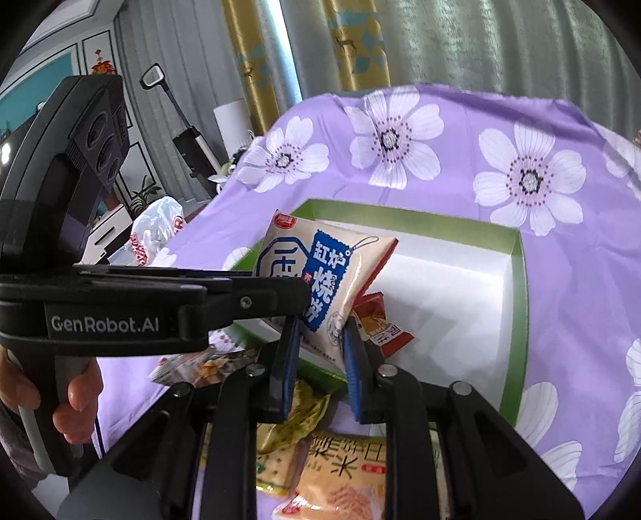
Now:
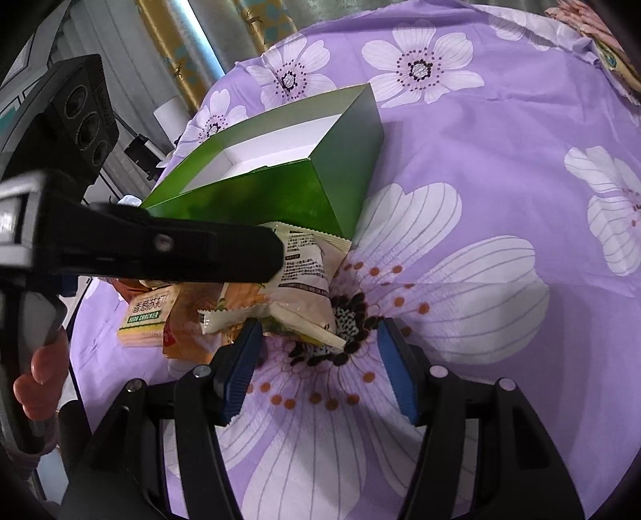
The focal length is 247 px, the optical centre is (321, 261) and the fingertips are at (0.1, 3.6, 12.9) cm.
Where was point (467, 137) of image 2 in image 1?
[572, 316]
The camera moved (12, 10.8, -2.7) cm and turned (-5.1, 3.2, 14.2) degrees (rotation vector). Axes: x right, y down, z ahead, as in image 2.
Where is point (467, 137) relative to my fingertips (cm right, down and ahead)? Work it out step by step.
Match in image 1: (572, 316)
Lens distortion: too large to triangulate
Depth by eye ~ 19.8 cm
Right of the camera ~ 15.1 cm
Down from the camera ~ -12.9 cm
Offset = (right, down, depth) - fingertips = (15.1, -12.9, 19.8) - (0.1, 3.6, 12.9) = (15.0, -16.5, 6.9) cm
Would the fingertips close on that exact spot? no
